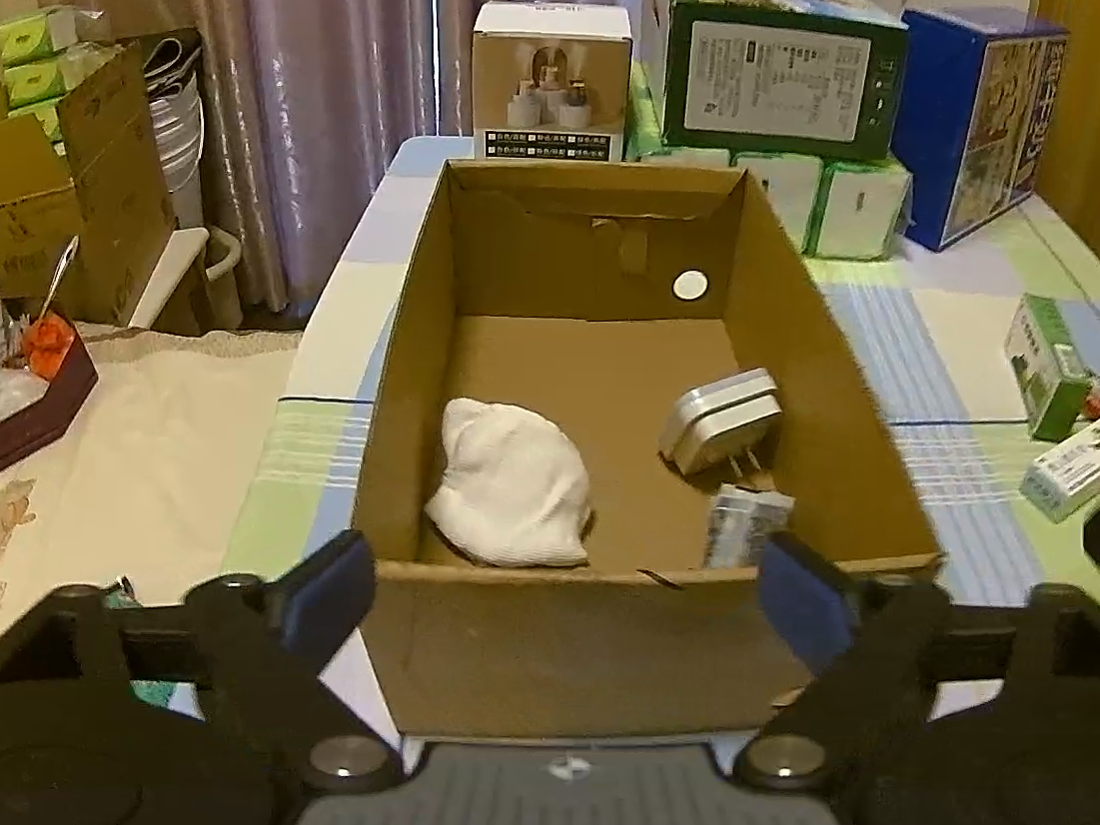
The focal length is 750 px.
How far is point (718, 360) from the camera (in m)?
0.532
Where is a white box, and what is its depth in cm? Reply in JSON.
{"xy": [550, 82], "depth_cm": 59.9}
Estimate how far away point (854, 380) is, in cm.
32.6
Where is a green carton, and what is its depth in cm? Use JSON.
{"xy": [1043, 351], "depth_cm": 47.7}
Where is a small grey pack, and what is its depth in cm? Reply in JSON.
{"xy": [743, 527], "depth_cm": 38.0}
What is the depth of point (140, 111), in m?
1.163
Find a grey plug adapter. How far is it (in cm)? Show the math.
Pixel: (720, 418)
Edge pixels: (660, 449), (778, 394)
Apparent size = sqrt((778 - 660)**2 + (449 - 394)**2) = 130 px
Physical size ~ 7.6 cm
Distance from the camera = focal length * physical size / apparent size = 750 * 7.6 / 130 = 43.8 cm
